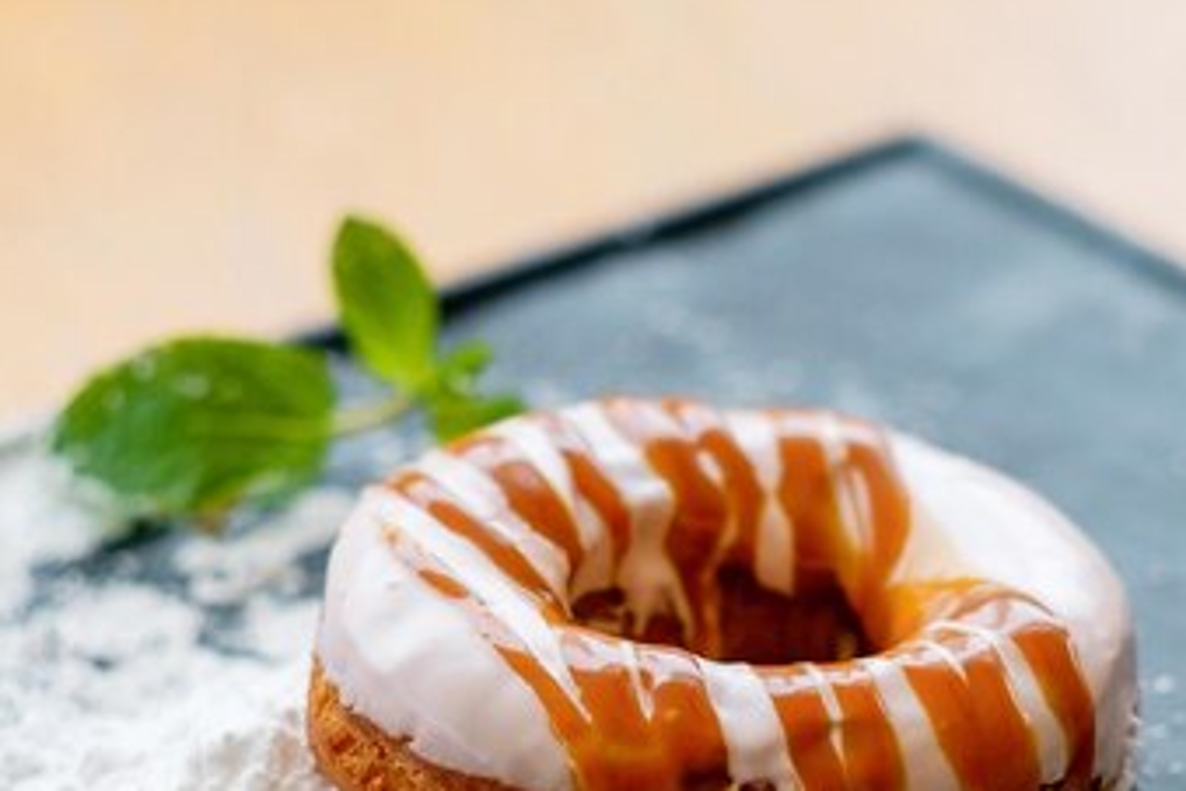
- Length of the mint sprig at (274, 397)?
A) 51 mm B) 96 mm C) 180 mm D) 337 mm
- A
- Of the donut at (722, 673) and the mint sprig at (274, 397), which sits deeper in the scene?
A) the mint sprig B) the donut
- A
